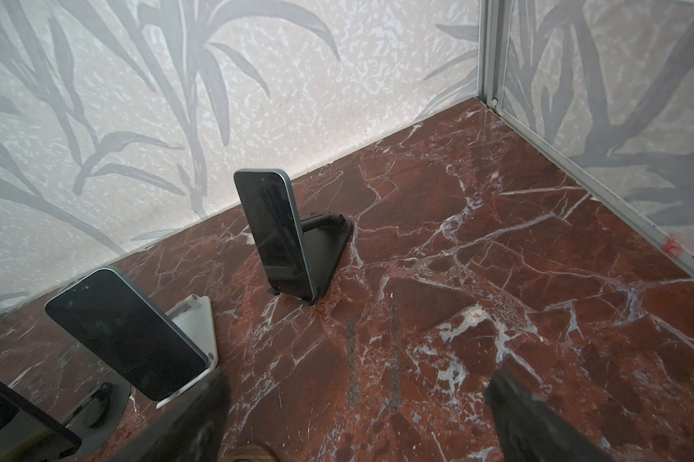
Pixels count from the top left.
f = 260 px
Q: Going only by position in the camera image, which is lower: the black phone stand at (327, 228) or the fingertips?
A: the fingertips
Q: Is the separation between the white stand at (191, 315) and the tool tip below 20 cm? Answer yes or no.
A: no
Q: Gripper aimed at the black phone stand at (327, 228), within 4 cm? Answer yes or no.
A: no
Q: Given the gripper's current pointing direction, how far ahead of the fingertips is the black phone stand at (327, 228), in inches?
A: 11.1
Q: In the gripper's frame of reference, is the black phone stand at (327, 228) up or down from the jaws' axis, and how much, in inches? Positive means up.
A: -3.1
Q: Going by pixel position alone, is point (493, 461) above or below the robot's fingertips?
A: below
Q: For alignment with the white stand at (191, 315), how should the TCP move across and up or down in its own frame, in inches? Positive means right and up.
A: (-9.0, -6.9)
